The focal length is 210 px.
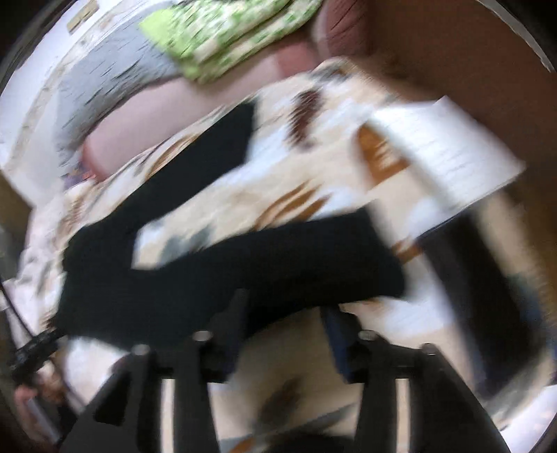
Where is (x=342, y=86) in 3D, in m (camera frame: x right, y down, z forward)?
(0.109, -0.286, 0.313)

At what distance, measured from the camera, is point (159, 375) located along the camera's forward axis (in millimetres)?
61

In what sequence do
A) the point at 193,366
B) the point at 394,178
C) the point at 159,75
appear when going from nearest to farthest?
the point at 193,366 → the point at 394,178 → the point at 159,75

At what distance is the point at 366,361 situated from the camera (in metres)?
0.066

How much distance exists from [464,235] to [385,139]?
0.146 meters

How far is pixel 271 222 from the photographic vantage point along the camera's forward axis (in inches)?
8.09

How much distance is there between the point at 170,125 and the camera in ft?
1.498

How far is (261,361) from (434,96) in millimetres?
453

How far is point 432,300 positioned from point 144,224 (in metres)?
0.362

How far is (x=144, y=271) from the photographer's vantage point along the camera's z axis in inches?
8.32

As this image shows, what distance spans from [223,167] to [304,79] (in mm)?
300

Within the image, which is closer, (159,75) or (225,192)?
(225,192)

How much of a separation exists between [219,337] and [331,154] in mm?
219

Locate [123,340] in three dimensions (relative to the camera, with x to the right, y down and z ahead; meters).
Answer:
(-0.180, 0.112, 0.171)

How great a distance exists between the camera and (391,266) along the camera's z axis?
15.3 cm

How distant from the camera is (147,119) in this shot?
16.77 inches

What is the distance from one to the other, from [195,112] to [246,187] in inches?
15.29

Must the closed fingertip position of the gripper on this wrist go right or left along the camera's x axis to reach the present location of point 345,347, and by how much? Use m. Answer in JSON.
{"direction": "right", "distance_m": 0.023}

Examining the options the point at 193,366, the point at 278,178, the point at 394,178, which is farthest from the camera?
the point at 278,178

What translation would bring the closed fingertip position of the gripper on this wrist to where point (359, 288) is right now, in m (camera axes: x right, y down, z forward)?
(0.052, -0.002, 0.014)

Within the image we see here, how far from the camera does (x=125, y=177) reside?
1.331 feet

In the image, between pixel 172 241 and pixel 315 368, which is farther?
pixel 172 241

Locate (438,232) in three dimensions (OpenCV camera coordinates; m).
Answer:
(0.133, -0.007, 0.149)

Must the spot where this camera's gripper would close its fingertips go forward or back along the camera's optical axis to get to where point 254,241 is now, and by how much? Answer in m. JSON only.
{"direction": "forward", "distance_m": 0.049}

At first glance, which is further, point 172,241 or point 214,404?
point 172,241

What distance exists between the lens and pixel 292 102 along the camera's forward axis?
0.319 metres

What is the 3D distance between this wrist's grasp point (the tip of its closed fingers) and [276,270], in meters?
0.032
